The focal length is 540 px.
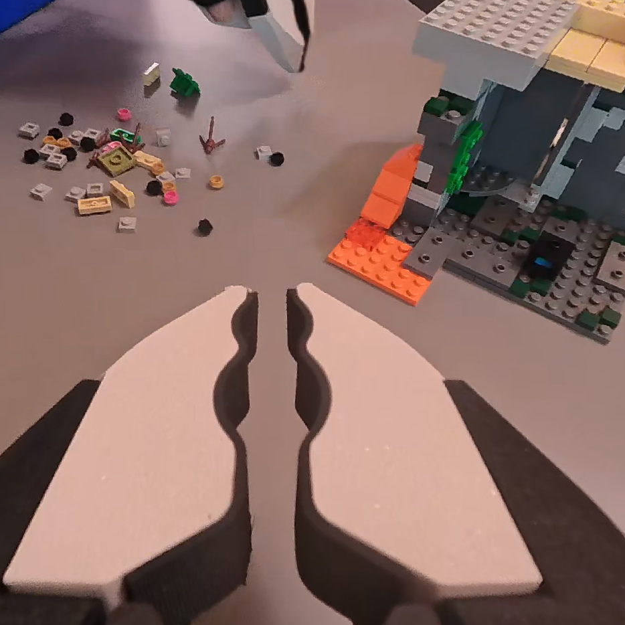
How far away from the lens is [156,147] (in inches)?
12.28

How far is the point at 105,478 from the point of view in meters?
0.074

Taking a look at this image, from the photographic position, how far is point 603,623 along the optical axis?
0.201ft

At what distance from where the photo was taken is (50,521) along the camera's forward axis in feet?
0.221

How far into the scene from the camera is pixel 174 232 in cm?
26.8

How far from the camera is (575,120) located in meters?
0.262

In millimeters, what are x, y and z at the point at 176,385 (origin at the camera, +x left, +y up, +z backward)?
(24, -13, -92)

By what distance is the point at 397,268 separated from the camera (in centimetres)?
26.5

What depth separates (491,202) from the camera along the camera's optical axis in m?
0.303

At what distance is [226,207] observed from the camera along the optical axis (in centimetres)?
28.5
